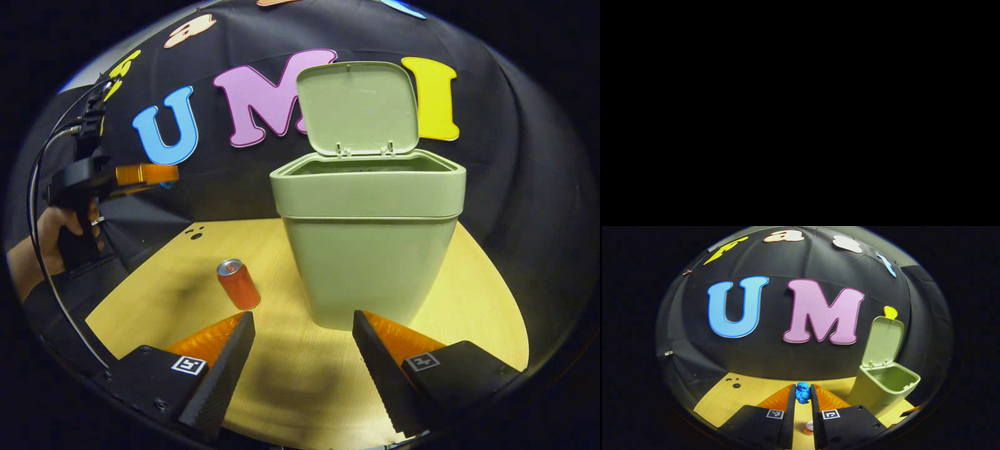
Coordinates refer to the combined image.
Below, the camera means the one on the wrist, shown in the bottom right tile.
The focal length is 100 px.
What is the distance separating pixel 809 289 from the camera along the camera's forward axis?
0.362 metres

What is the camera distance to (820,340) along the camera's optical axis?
448mm

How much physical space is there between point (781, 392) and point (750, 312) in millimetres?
408

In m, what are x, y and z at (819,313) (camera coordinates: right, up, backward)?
(0.079, 0.140, -0.400)

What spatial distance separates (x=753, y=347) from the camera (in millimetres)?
458

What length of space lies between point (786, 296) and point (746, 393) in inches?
23.25

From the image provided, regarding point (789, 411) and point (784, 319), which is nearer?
point (789, 411)

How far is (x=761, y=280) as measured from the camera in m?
0.337

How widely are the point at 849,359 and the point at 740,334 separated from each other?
1.938ft

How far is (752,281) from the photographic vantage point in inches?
13.12

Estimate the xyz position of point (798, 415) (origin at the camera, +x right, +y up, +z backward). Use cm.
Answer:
(-1.2, -36.3, -31.7)

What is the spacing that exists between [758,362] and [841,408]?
518mm

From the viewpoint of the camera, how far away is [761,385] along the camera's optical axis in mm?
517

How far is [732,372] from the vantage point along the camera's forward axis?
1.811ft

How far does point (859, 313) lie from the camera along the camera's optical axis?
1.328 ft

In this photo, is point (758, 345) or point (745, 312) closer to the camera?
point (745, 312)

